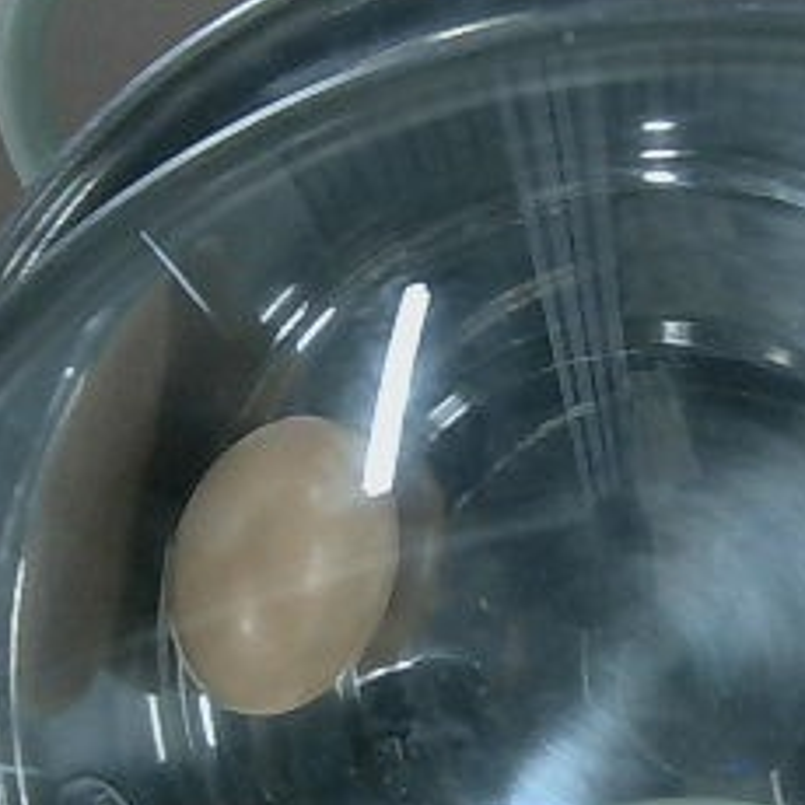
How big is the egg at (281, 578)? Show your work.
Actual span ≈ 4.9 cm
Edges: (281, 421), (281, 712)
Apparent span = 712 - 421 = 291 px
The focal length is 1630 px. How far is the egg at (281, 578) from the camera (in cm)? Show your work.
Distance from the camera = focal length * actual span / apparent span = 1630 * 4.9 / 291 = 27.4 cm
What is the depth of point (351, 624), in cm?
26.6
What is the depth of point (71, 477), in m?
0.228
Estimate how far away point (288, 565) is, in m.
0.258
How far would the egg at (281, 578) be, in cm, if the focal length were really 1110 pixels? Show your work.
Distance from the camera = focal length * actual span / apparent span = 1110 * 4.9 / 291 = 18.7 cm
